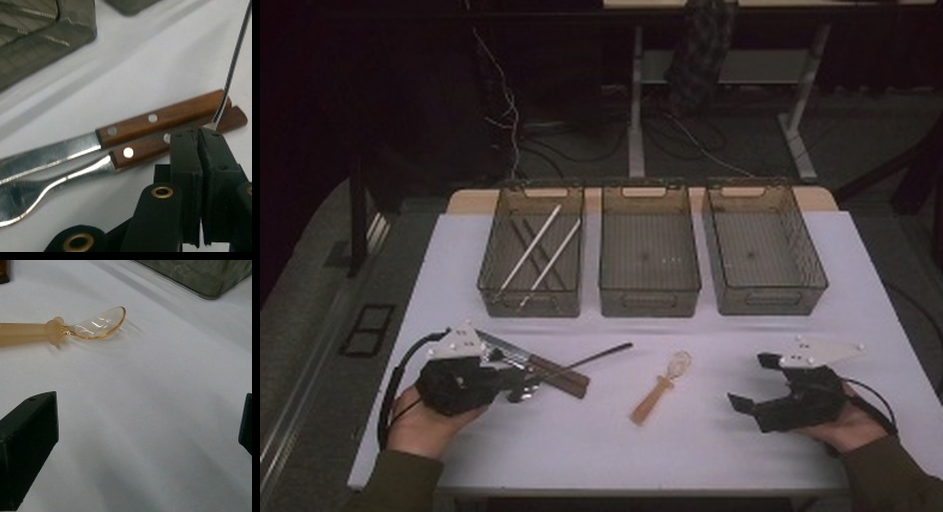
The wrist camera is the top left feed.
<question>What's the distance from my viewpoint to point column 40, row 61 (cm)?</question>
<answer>19.9 centimetres</answer>
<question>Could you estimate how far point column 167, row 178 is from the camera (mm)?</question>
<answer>86 millimetres</answer>
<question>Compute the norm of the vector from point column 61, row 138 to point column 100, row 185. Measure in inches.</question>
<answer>1.6 inches</answer>
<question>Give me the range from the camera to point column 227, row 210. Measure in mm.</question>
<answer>75 millimetres</answer>
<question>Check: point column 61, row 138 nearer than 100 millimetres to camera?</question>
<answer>No</answer>
